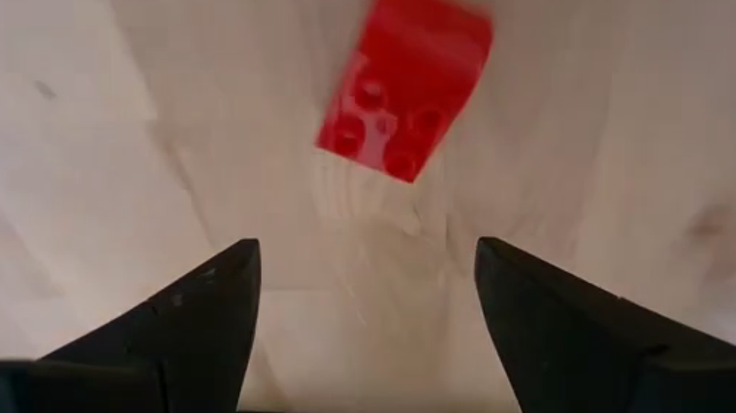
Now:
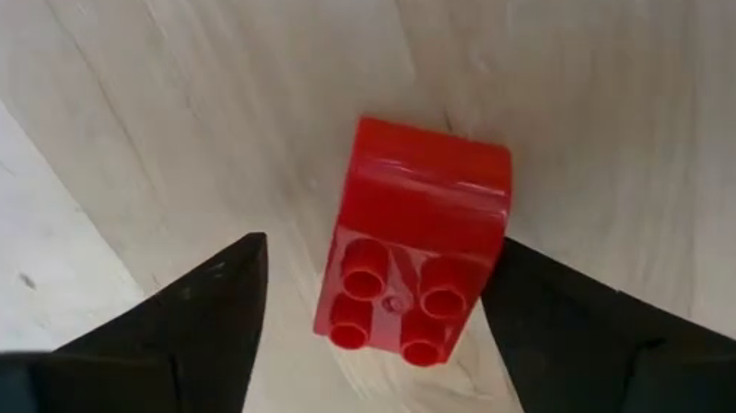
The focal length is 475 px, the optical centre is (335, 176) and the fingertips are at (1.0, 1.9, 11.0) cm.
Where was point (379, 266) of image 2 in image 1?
[381, 90]
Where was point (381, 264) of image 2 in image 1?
[382, 89]
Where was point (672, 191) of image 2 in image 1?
[606, 81]
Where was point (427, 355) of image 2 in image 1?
[403, 167]
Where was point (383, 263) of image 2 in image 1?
[383, 89]
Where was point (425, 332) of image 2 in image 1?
[405, 147]
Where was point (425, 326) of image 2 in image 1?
[405, 148]
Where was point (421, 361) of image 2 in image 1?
[397, 172]
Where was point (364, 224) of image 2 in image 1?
[374, 55]
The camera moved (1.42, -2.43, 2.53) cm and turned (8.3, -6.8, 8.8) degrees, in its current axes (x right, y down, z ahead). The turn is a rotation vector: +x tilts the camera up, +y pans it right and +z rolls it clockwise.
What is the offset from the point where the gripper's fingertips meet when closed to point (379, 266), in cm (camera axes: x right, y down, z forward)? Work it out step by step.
Match in image 1: (381, 90)
Lens distortion: small
Corrected for the turn = (381, 90) rotated by (-8.3, 6.8, -8.8) degrees = (429, 148)
Shift in y = 148 − 266 = -118 px
Pixels from centre = 148 − 176 = -28 px
Depth = (focal length × move down − pixels from centre × move ahead) / shift = (475 × (-2.43) − (-28) × 2.53) / (-118) = (-1154.25 − (-70.84)) / (-118) = -1083.41 / (-118) = 9.2 cm
Right of the camera = (x − centre x) × depth / focal length = (379 − 335) × 9.2 / 475 = 0.9 cm
Down from the camera = (y − centre y) × depth / focal length = (266 − 176) × 9.2 / 475 = 1.7 cm
From the fingertips = (right, down, depth) − fingertips = (0.9, 1.7, 9.2) − (1.0, 1.9, 11.0) = (-0.1, -0.2, -1.8) cm
Is that point where the fingertips would close? yes
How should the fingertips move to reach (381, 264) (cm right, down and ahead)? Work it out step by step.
Match in image 1: (382, 89)
Lens distortion: small
Corrected for the turn = (382, 89) rotated by (-8.3, 6.8, -8.8) degrees = (430, 147)
Shift in y = 147 − 264 = -117 px
Pixels from centre = 147 − 176 = -29 px
Depth = (focal length × move down − pixels from centre × move ahead) / shift = (475 × (-2.43) − (-29) × 2.53) / (-117) = (-1154.25 − (-73.37)) / (-117) = -1080.88 / (-117) = 9.2 cm
Right of the camera = (x − centre x) × depth / focal length = (381 − 335) × 9.2 / 475 = 0.9 cm
Down from the camera = (y − centre y) × depth / focal length = (264 − 176) × 9.2 / 475 = 1.7 cm
From the fingertips = (right, down, depth) − fingertips = (0.9, 1.7, 9.2) − (1.0, 1.9, 11.0) = (-0.1, -0.2, -1.8) cm
Is that point where the fingertips would close? yes
